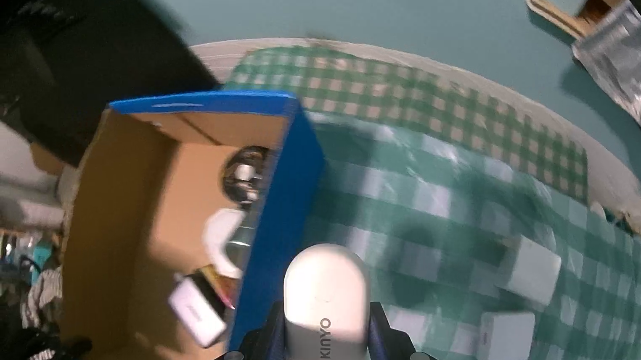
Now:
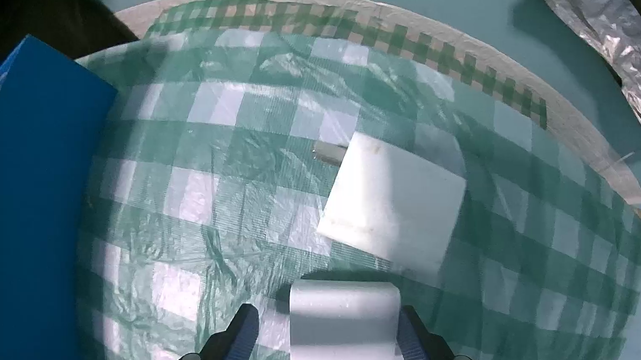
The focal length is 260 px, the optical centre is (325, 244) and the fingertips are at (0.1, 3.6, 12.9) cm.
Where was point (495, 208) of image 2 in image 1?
[568, 265]
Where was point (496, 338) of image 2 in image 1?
[566, 340]
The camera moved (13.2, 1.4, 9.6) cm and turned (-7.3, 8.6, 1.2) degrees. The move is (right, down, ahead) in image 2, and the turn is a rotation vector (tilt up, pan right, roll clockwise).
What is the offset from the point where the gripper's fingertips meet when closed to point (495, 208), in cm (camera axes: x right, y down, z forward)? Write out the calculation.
Same point in image 1: (568, 265)
Lens distortion: too large to triangulate
Depth by eye: about 13.6 cm
Right of the camera: about 10.6 cm
Down from the camera: about -2.3 cm
Offset = (right, down, depth) - fingertips = (10.6, -2.3, 13.6) - (0.1, 3.6, 12.9) = (10.5, -5.9, 0.7) cm
Between the fingers? no
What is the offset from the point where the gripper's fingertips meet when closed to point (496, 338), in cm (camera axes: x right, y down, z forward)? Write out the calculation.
Same point in image 1: (566, 340)
Lens distortion: too large to triangulate
Depth by eye: about 14.0 cm
Right of the camera: about 11.7 cm
Down from the camera: about 6.4 cm
Offset = (right, down, depth) - fingertips = (11.7, 6.4, 14.0) - (0.1, 3.6, 12.9) = (11.6, 2.8, 1.1) cm
Between the fingers? no
